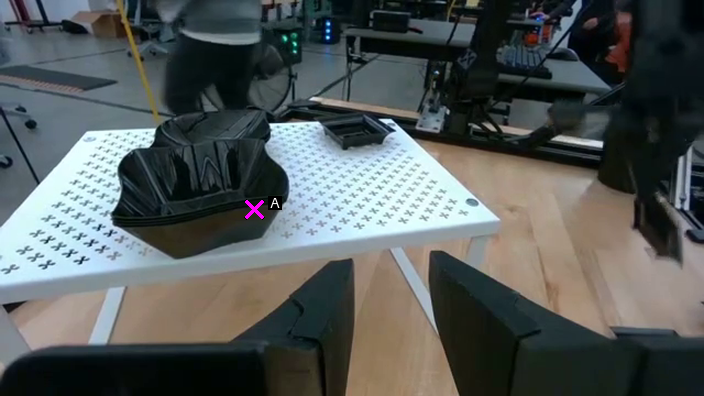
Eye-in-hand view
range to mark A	7.3 inches
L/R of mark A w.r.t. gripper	left
